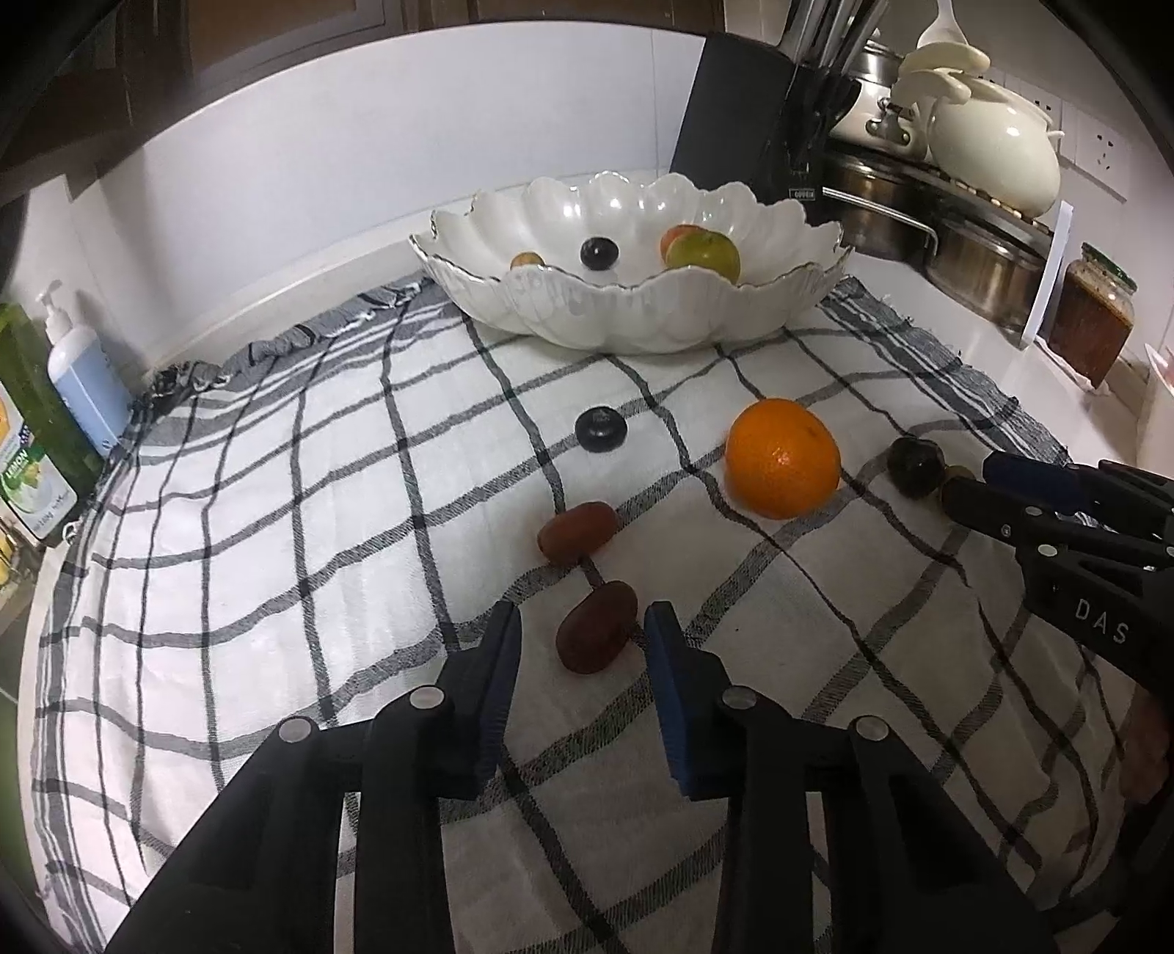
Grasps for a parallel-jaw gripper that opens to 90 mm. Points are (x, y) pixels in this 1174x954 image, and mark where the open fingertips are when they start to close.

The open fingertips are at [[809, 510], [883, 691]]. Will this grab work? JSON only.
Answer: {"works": false, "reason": "finger_hits_object"}

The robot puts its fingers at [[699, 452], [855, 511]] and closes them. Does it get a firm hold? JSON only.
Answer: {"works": true}

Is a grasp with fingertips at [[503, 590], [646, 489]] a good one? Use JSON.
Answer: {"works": true}

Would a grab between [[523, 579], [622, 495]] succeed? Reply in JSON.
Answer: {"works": true}

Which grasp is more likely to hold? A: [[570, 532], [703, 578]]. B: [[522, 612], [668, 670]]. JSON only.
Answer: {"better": "B", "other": "misses"}

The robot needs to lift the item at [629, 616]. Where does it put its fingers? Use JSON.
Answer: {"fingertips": [[553, 595], [652, 666]]}

